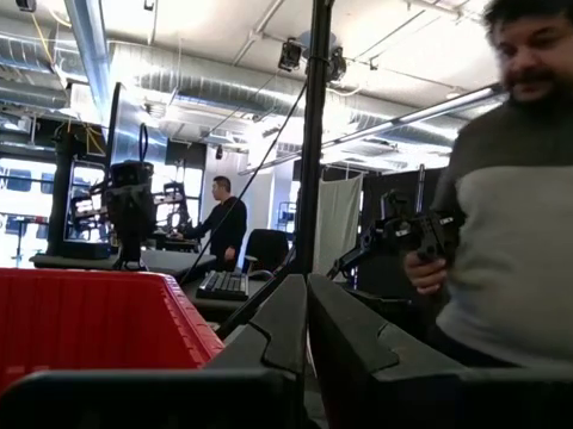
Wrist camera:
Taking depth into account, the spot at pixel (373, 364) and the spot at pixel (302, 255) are 77.9 centimetres apart.
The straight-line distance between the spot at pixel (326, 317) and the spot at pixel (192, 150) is 608.3 centimetres.
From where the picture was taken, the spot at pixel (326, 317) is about 8.2 centimetres away.
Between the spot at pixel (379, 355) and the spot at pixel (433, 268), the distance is 67.9 centimetres.
